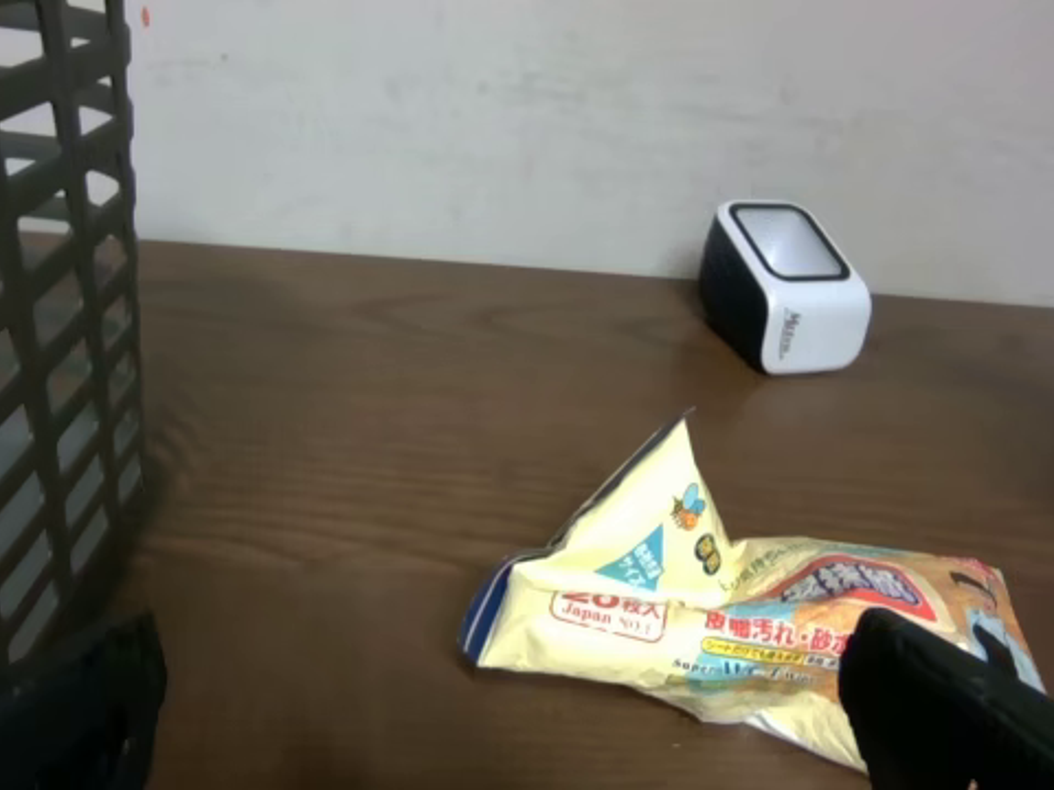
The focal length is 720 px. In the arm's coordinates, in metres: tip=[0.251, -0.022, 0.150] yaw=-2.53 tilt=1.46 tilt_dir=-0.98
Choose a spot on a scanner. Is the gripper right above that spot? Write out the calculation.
Scanner: pixel (789, 288)
Going straight down, the gripper lands: below the image
Offset right in the image ≈ 0.209 m
Offset up in the image ≈ 0.378 m
Image right, in the arm's axes = (cos(yaw), sin(yaw)) = (cos(-2.53), sin(-2.53)) = (-0.819, -0.574)
Image up, in the arm's axes = (-sin(yaw), cos(yaw)) = (0.574, -0.819)
Move = offset right × image right + offset up × image up = 0.209 × (-0.819, -0.574) + 0.378 × (0.574, -0.819) = (0.046, -0.430) m
Goal = tip + move = (0.251, -0.022) + (0.046, -0.430) = (0.297, -0.452) m
Distance to move = √(0.046² + (-0.430)²) = 0.432 m
Lined up (within 0.02 m)? 0.432 ≥ 0.02, so no
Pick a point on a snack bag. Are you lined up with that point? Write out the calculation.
Snack bag: pixel (756, 604)
Going straight down, the gripper lands: below the image
Offset right in the image ≈ 0.104 m
Offset up in the image ≈ 0.108 m
Image right, in the arm's axes = (cos(yaw), sin(yaw)) = (cos(-2.53), sin(-2.53)) = (-0.819, -0.574)
Image up, in the arm's axes = (-sin(yaw), cos(yaw)) = (0.574, -0.819)
Move = offset right × image right + offset up × image up = 0.104 × (-0.819, -0.574) + 0.108 × (0.574, -0.819) = (-0.023, -0.148) m
Goal = tip + move = (0.251, -0.022) + (-0.023, -0.148) = (0.228, -0.170) m
Distance to move = √((-0.023)² + (-0.148)²) = 0.150 m
Lined up (within 0.02 m)? 0.150 ≥ 0.02, so no
